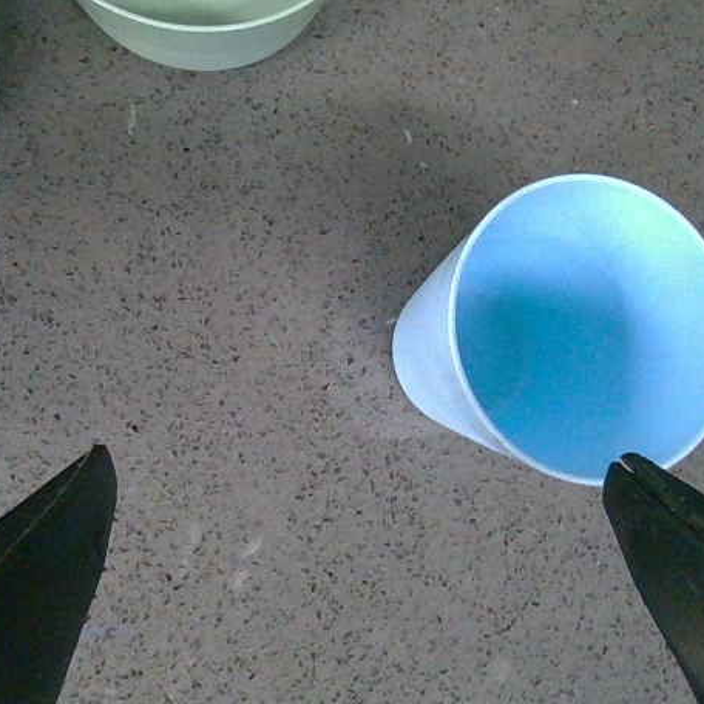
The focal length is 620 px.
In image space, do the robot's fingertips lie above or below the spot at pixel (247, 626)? above
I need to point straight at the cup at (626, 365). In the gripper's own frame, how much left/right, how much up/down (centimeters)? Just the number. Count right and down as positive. 8.6, 2.5
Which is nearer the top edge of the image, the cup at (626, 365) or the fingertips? the cup at (626, 365)
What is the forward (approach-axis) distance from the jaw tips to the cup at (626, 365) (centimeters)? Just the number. 7.3
